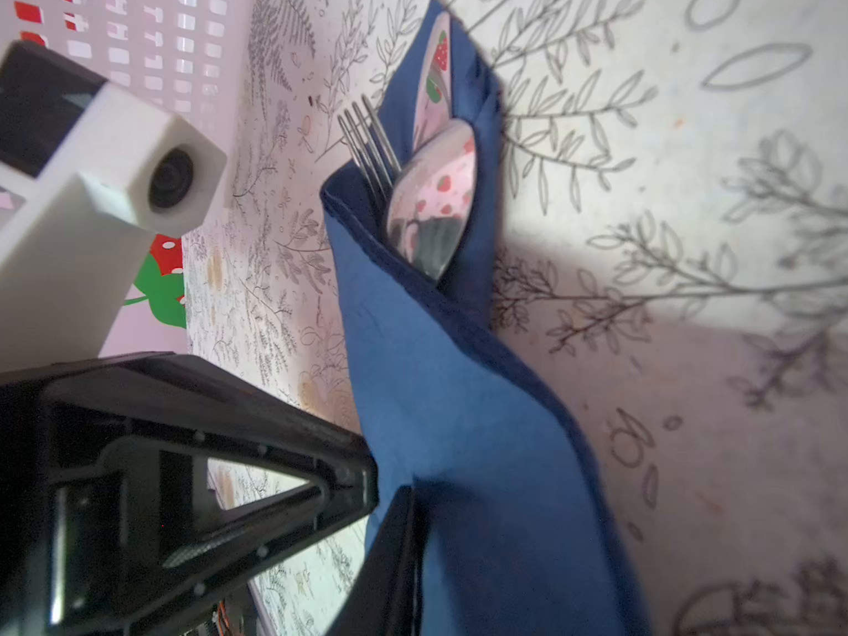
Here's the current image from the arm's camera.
forward distance from fingertips along the gripper's pointing direction to the white basket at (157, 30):
15.4 cm.
Tool tip up/down in camera frame to the white basket:
Up.
sideways offset of the white basket from fingertips:
Left: 13.4 cm.
